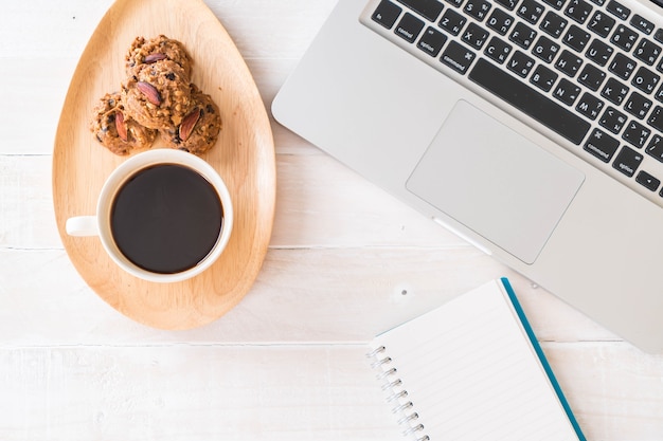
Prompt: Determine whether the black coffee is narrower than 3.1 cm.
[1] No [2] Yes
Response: 1

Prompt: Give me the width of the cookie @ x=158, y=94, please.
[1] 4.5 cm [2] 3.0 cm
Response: 1

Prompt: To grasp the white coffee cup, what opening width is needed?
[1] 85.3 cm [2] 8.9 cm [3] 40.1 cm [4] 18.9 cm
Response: 2

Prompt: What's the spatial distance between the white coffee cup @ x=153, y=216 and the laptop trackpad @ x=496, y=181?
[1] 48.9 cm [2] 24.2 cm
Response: 2

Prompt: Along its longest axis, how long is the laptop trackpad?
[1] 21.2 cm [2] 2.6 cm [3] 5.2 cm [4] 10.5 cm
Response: 4

